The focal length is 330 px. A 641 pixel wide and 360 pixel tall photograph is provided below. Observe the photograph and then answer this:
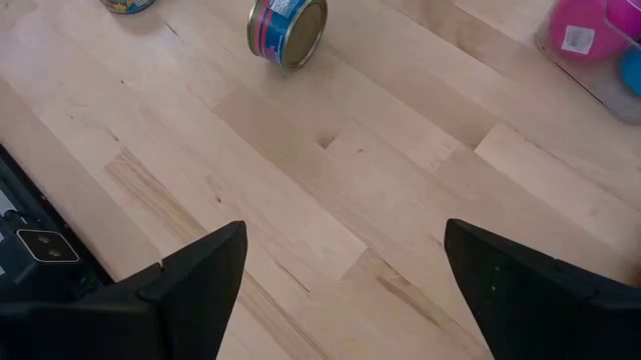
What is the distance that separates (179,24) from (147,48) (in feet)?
0.17

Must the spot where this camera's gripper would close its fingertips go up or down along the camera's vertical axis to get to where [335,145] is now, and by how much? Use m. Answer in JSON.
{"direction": "up", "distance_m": 0.054}

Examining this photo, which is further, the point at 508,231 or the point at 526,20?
the point at 526,20

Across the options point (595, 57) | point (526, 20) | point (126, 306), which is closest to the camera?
point (126, 306)

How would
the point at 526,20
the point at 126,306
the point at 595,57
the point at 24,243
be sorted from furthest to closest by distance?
the point at 526,20, the point at 595,57, the point at 24,243, the point at 126,306

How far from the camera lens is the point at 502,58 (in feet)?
1.15

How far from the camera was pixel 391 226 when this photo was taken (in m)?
0.31

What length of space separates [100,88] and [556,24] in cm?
51.6

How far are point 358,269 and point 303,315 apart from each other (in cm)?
6.4

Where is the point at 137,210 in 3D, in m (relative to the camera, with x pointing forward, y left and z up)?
(0.339, 0.189, -0.032)

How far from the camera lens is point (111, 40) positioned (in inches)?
16.18

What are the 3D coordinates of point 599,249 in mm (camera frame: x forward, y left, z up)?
(279, -245, -61)

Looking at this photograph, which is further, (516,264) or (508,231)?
(508,231)

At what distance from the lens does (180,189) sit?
341 mm

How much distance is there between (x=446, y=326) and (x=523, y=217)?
0.12 metres

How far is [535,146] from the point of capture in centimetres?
31.4

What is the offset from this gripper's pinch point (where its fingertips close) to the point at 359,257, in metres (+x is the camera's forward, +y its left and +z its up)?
(0.194, -0.028, -0.054)

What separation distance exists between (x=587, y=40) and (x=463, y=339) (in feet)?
1.01

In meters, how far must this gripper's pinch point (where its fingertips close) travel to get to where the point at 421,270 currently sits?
0.21

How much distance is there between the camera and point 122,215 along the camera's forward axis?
0.34 metres

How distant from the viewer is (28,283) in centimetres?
27.0

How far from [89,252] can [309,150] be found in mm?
250

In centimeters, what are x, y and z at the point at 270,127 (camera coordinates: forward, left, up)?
(35.4, 5.1, 5.7)

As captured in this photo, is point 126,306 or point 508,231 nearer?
point 126,306

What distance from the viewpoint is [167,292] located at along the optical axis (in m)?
0.06

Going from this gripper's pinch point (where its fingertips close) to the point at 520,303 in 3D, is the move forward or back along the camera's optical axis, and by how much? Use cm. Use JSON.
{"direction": "back", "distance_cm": 3.6}

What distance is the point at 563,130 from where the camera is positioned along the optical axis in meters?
0.32
